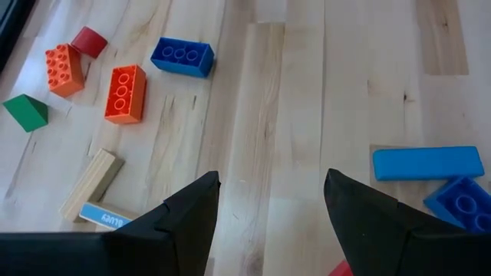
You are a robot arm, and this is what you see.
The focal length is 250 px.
Operator: In image pixel coordinates, with x growing rightward, does the short orange block at (x=128, y=80) have a smaller x value than the blue bar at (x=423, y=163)? Format: JSON
Robot: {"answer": "yes"}
Operator: Sorting objects by depth in ascending order, with depth measured from the camera, which comes last, the red block at (x=89, y=43) or the blue bar? Format: JSON
Robot: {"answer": "the red block"}
Operator: If detections are sorted by top-left-origin y in descending order, which comes first, the short orange block at (x=128, y=80) or the blue bar? Format: JSON
Robot: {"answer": "the blue bar"}
Operator: From the camera's perspective, is 'to the left of the blue bar' a wrong description of where the short orange block at (x=128, y=80) is? Format: JSON
Robot: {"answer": "no"}
Operator: Sorting items by how far they are from the camera, closest first, does the blue bar come after the red block at (x=89, y=43)? Format: JSON
Robot: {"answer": "no"}
